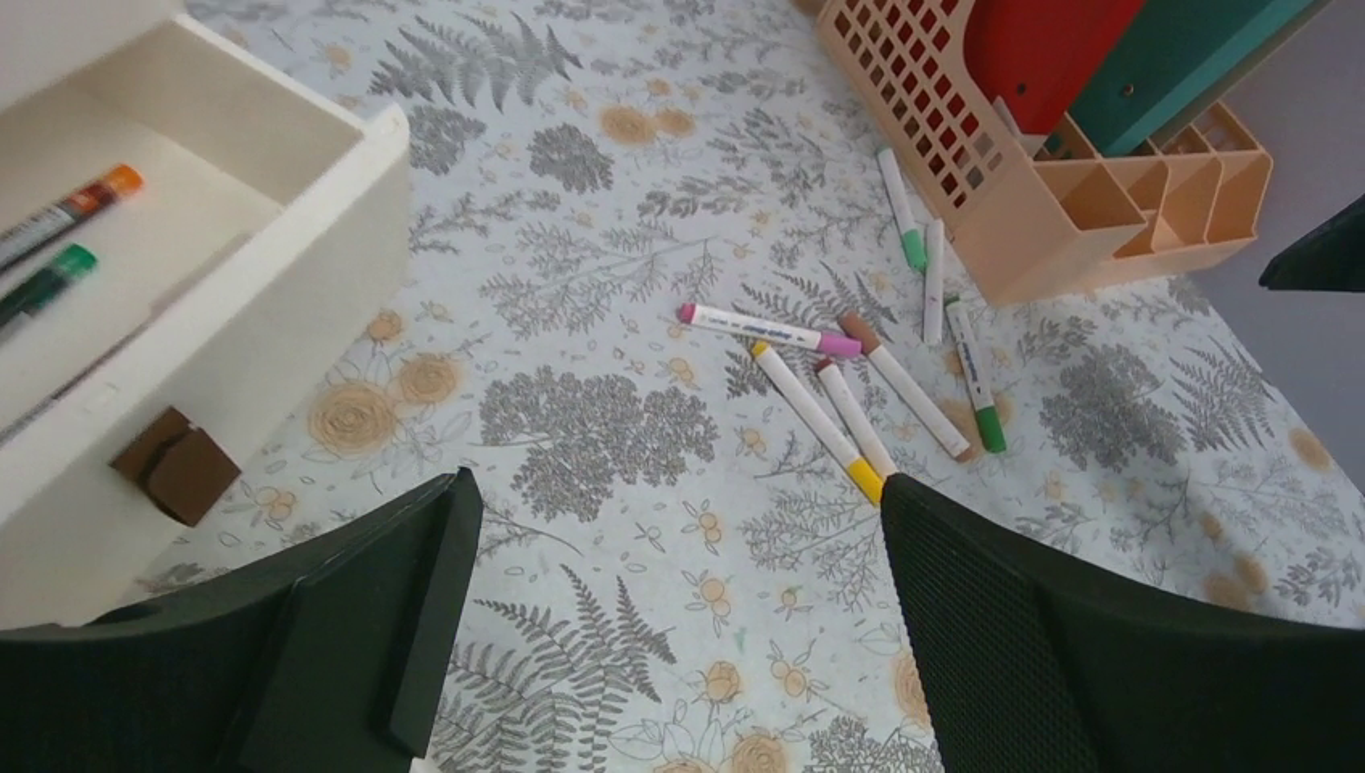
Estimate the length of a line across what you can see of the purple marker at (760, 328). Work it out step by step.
True size ≈ 12.6 cm
Opposite edges: (678, 311), (861, 350)
Size in pixels = √((861 − 678)² + (350 − 311)²) = 187 px
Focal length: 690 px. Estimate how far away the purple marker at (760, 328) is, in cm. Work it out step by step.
Distance = focal length × true size / size in pixels = 690 × 12.6 / 187 = 46.5 cm
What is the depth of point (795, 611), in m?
0.36
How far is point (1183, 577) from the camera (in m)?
0.47
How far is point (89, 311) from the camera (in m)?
0.24
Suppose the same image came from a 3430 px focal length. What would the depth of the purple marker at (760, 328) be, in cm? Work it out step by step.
Distance = focal length × true size / size in pixels = 3430 × 12.6 / 187 = 231.1 cm
